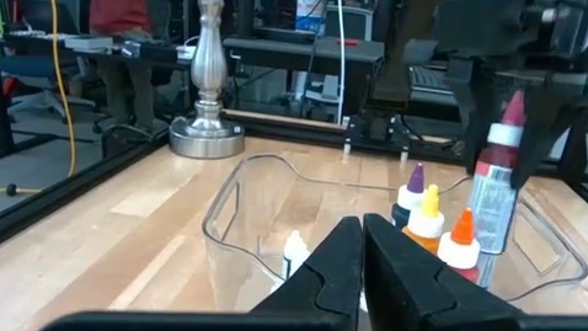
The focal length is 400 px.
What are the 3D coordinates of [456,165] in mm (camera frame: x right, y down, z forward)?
(308, 0, 728)

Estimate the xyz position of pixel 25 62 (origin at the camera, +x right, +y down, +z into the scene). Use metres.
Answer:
(-1.804, -0.698, 2.818)

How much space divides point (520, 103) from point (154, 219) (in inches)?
15.37

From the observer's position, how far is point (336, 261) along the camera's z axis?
0.245ft

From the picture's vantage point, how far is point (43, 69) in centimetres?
281.1

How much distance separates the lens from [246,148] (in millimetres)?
726

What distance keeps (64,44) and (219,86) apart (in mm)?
1803

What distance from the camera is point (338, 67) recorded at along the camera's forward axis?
1.10 metres

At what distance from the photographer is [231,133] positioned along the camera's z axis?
2.287 ft

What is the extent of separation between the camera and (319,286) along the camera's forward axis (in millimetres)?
65

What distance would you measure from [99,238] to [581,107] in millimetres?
443

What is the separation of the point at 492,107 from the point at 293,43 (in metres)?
0.97

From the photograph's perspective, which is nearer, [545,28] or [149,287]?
[545,28]

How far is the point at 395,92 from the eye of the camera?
2.183 ft

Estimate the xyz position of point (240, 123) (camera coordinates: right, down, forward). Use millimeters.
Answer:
(-106, -84, 814)

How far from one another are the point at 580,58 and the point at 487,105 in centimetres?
6.7

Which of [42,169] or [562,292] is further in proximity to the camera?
[42,169]

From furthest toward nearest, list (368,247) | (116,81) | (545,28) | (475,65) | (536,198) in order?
(116,81), (536,198), (475,65), (545,28), (368,247)

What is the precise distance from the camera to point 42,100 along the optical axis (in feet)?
11.79

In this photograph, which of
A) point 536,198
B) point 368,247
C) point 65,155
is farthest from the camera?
point 65,155

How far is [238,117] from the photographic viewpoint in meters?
0.84

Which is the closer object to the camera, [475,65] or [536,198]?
[475,65]

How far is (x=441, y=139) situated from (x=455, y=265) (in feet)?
1.90
